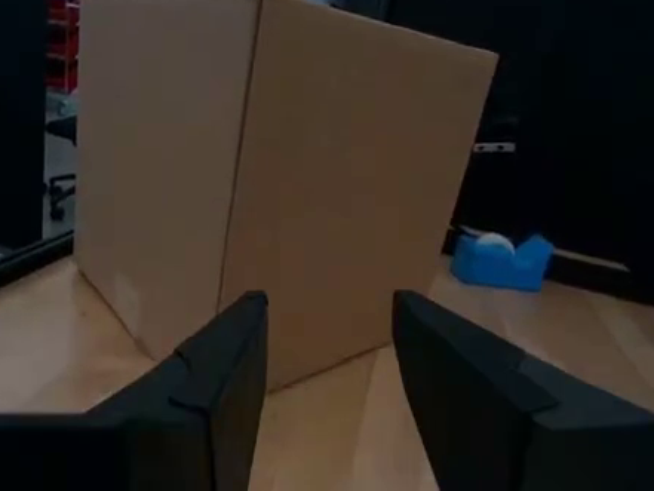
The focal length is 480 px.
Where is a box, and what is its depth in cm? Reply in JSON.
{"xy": [282, 113], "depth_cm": 26.0}
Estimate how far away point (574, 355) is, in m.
0.497
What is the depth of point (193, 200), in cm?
29.3
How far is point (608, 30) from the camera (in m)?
0.797
